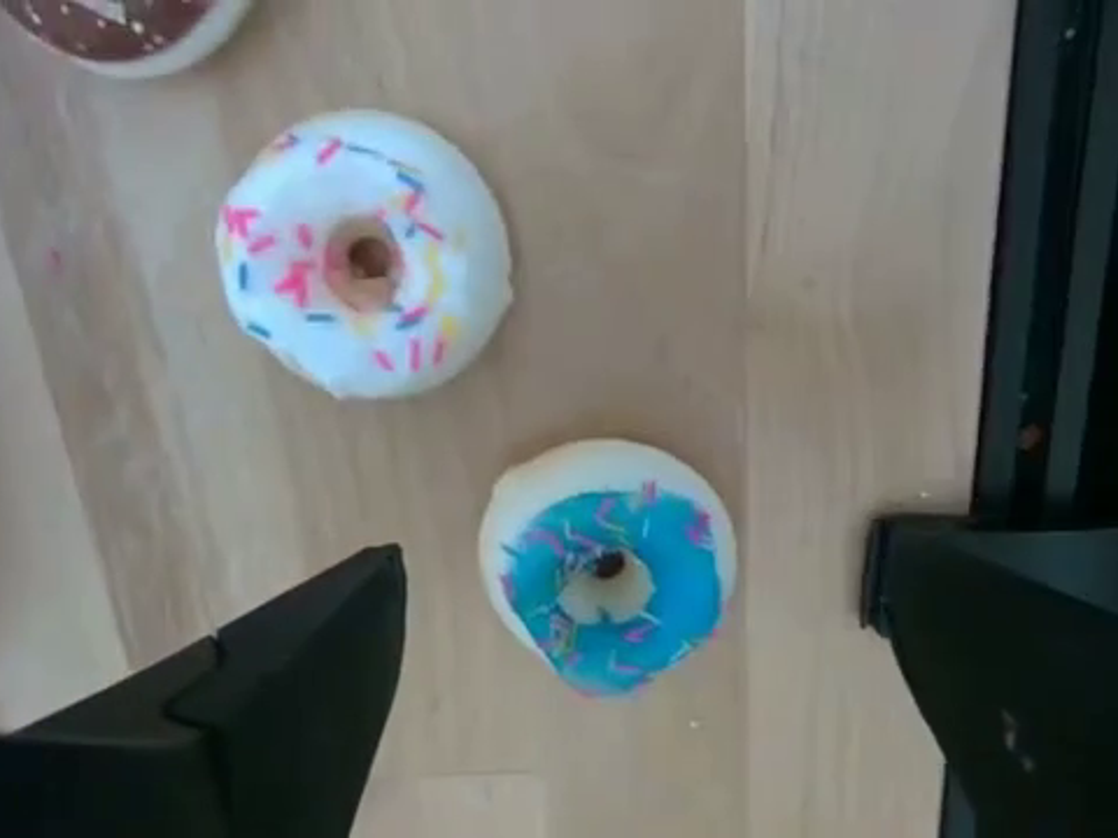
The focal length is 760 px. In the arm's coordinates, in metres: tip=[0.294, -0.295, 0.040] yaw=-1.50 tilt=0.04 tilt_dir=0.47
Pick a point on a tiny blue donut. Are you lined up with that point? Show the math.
Tiny blue donut: at (611, 566)
Spot straight below the gripper: (630, 498)
Offset right in the image ≈ -0.003 m
Offset up in the image ≈ -0.020 m
Image right, in the arm's axes = (cos(yaw), sin(yaw)) = (cos(-1.50), sin(-1.50)) = (0.071, -0.997)
Image up, in the arm's axes = (-sin(yaw), cos(yaw)) = (0.997, 0.071)
Move = offset right × image right + offset up × image up = -0.003 × (0.071, -0.997) + (-0.020) × (0.997, 0.071) = (-0.020, 0.002) m
New position = tip + move = (0.294, -0.295) + (-0.020, 0.002) = (0.274, -0.293) m
Distance to move = √((-0.020)² + 0.002²) = 0.02010 m
Lined up (within 0.02 m)? 0.02010 ≥ 0.02, so no
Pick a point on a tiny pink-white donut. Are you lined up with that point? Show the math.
Tiny pink-white donut: at (366, 252)
Spot straight below the gripper: (630, 498)
Offset right in the image ≈ -0.047 m
Offset up in the image ≈ 0.040 m
Image right, in the arm's axes = (cos(yaw), sin(yaw)) = (cos(-1.50), sin(-1.50)) = (0.071, -0.997)
Image up, in the arm's axes = (-sin(yaw), cos(yaw)) = (0.997, 0.071)
Move = offset right × image right + offset up × image up = -0.047 × (0.071, -0.997) + 0.040 × (0.997, 0.071) = (0.037, 0.050) m
New position = tip + move = (0.294, -0.295) + (0.037, 0.050) = (0.331, -0.245) m
Distance to move = √(0.037² + 0.050²) = 0.062 m
Lined up (within 0.02 m)? 0.062 ≥ 0.02, so no
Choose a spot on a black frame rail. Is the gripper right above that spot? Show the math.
Black frame rail: at (1051, 278)
Spot straight below the gripper: (630, 498)
Offset right in the image ≈ 0.077 m
Offset up in the image ≈ 0.036 m
Image right, in the arm's axes = (cos(yaw), sin(yaw)) = (cos(-1.50), sin(-1.50)) = (0.071, -0.997)
Image up, in the arm's axes = (-sin(yaw), cos(yaw)) = (0.997, 0.071)
Move = offset right × image right + offset up × image up = 0.077 × (0.071, -0.997) + 0.036 × (0.997, 0.071) = (0.041, -0.074) m
New position = tip + move = (0.294, -0.295) + (0.041, -0.074) = (0.335, -0.369) m
Distance to move = √(0.041² + (-0.074)²) = 0.085 m
Lined up (within 0.02 m)? 0.085 ≥ 0.02, so no
